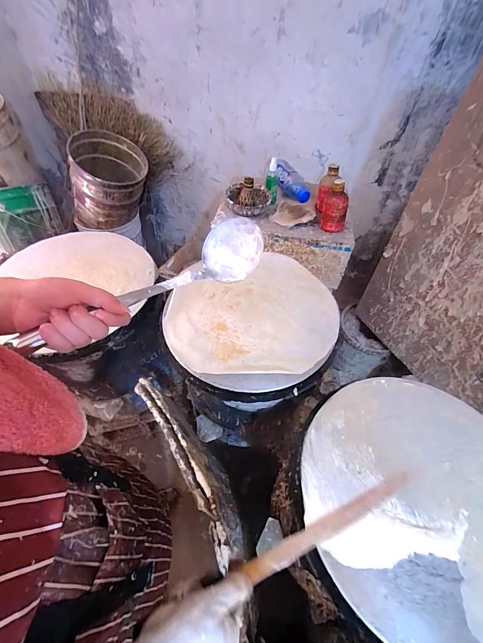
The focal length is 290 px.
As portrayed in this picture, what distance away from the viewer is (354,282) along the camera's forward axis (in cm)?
180.9

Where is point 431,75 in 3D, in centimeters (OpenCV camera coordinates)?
(64.4, -83.5, 99.0)

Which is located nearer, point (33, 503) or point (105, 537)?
point (33, 503)

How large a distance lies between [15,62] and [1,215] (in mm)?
695

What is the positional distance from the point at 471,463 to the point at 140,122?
5.444ft

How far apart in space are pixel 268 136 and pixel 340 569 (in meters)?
1.442

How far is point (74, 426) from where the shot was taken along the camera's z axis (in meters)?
0.294

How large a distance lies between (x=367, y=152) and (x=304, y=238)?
68.6cm

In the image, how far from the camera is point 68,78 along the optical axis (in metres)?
1.288

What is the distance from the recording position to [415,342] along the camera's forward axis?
106.7cm

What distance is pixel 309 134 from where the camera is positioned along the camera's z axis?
122.7 cm

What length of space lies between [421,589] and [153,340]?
0.700 metres

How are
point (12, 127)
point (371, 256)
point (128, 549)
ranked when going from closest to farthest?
point (128, 549)
point (12, 127)
point (371, 256)

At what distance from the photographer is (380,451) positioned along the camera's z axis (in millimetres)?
472

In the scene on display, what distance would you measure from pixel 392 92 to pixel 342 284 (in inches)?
39.60

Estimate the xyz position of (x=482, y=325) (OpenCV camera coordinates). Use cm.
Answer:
(67.9, 1.2, 82.3)

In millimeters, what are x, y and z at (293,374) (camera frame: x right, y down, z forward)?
(99, 100, 553)

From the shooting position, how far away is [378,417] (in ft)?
1.673

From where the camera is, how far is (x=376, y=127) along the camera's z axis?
115.3 centimetres

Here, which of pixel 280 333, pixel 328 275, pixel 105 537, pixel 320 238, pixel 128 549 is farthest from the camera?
pixel 328 275

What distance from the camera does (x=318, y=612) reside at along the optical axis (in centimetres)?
69.8

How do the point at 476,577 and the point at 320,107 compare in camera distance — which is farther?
the point at 320,107
